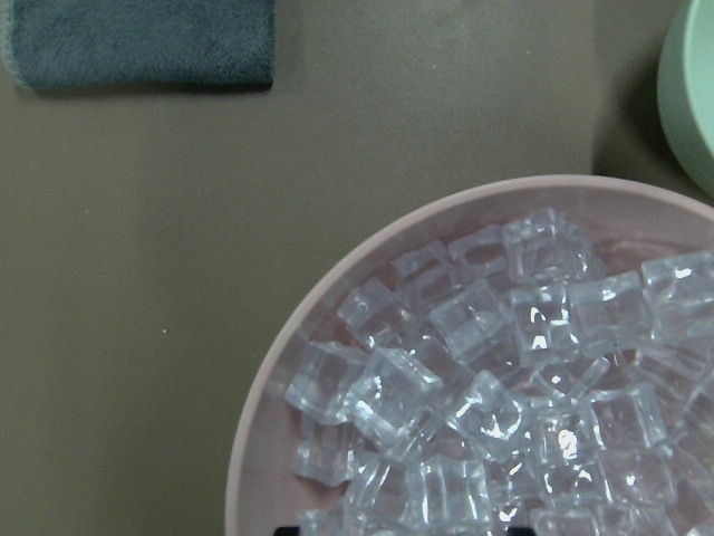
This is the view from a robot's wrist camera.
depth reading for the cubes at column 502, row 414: 19.3 cm.
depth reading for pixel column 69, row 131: 25.2 cm.
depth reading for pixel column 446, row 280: 19.3 cm.
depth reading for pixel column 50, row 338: 25.0 cm.
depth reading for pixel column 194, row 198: 25.1 cm.
